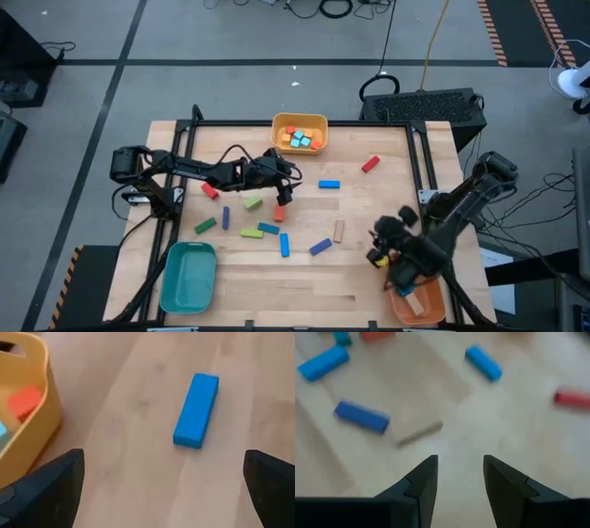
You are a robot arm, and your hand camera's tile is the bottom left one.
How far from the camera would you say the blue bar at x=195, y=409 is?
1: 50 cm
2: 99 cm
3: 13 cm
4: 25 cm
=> 4
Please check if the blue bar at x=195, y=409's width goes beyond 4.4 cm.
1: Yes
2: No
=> 2
